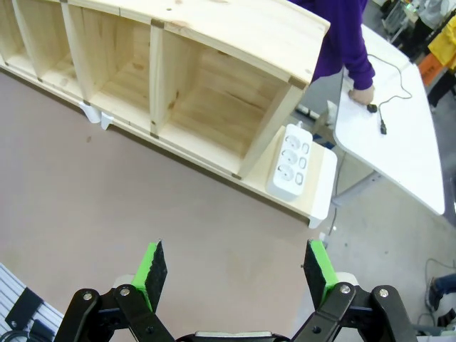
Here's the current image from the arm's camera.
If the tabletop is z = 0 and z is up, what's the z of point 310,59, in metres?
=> Approximately 0.342 m
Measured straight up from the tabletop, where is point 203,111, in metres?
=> Approximately 0.073 m
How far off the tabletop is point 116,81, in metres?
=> Approximately 0.069 m
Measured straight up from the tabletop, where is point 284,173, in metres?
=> Approximately 0.091 m
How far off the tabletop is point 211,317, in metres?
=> Approximately 0.000 m
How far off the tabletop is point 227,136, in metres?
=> Approximately 0.070 m
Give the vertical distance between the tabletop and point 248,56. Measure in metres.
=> Approximately 0.334 m
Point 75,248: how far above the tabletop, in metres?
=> Approximately 0.000 m
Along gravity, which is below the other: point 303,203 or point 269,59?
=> Point 303,203
